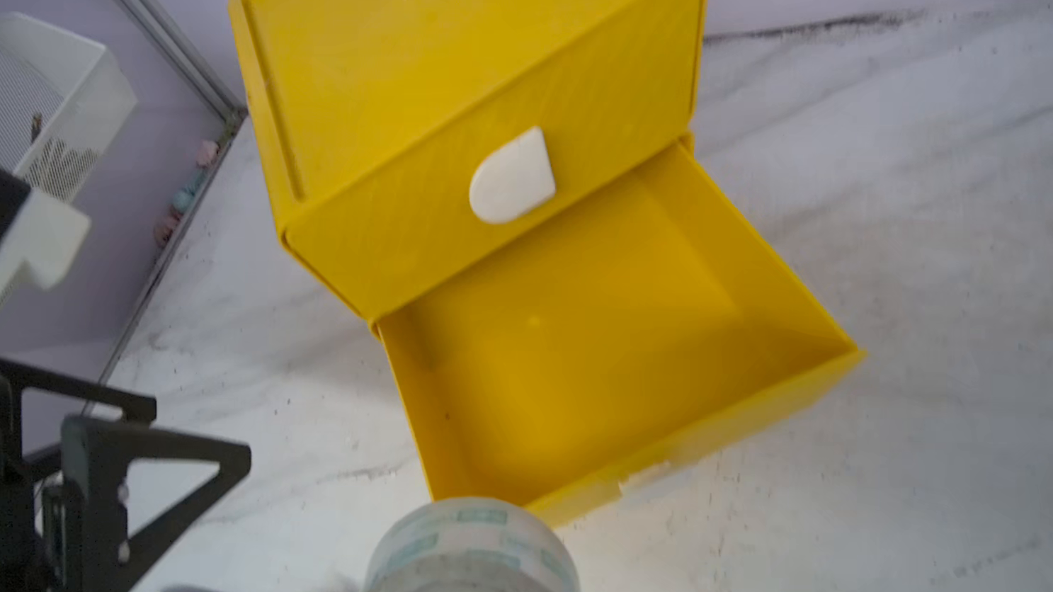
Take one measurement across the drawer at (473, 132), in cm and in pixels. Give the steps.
Physical size: about 20.0 cm
Opposite edges: (256, 132), (682, 132)
Size in pixels = 682 - 256 = 426 px
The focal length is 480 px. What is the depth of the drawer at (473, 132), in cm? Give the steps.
Distance from the camera = focal length * physical size / size in pixels = 480 * 20.0 / 426 = 22.5 cm
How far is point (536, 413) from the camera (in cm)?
27.7
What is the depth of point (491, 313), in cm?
30.8
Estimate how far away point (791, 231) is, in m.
0.351
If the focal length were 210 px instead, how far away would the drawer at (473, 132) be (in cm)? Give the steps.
Distance from the camera = focal length * physical size / size in pixels = 210 * 20.0 / 426 = 9.9 cm
